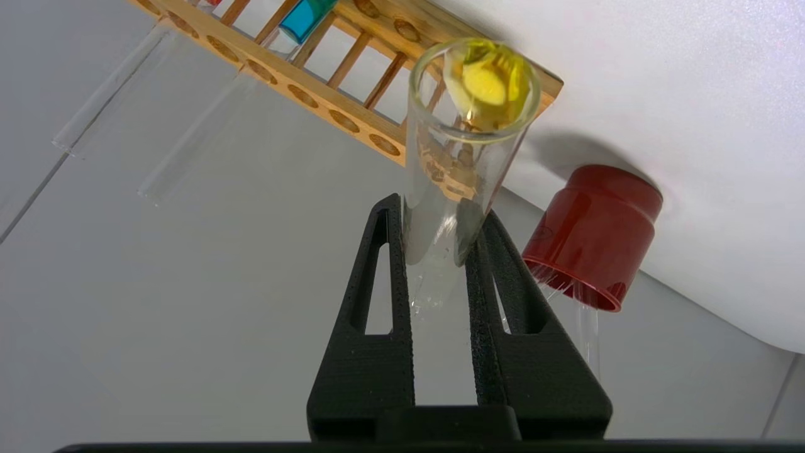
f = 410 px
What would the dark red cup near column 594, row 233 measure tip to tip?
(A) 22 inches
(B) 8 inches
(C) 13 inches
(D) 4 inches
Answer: D
